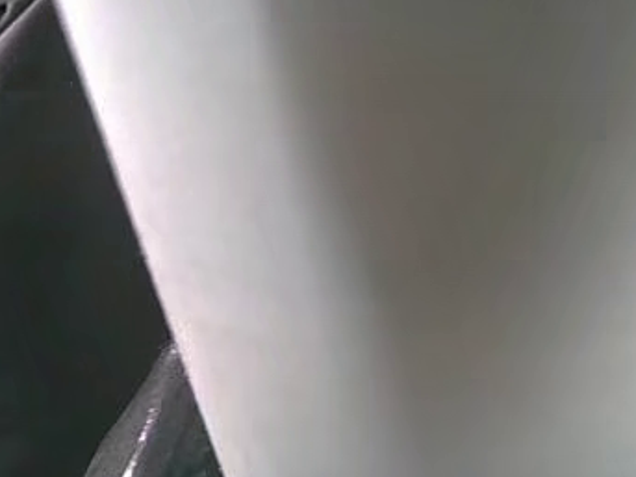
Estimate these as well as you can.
If I'm looking through this camera, how far away is the leg near <483, 210>, in metres? Number only. Answer: 0.046
Could you tell me how far apart the point at <267, 366> and the leg near <483, 210> really are, in metres? Number only. Answer: 0.021
Tell me how far into the scene the point at <267, 366> sits, measured from the camera. Use metres. Number only. Answer: 0.057
How far does the point at <399, 318> sit from the point at <254, 25>, in metres? Number only. Answer: 0.021
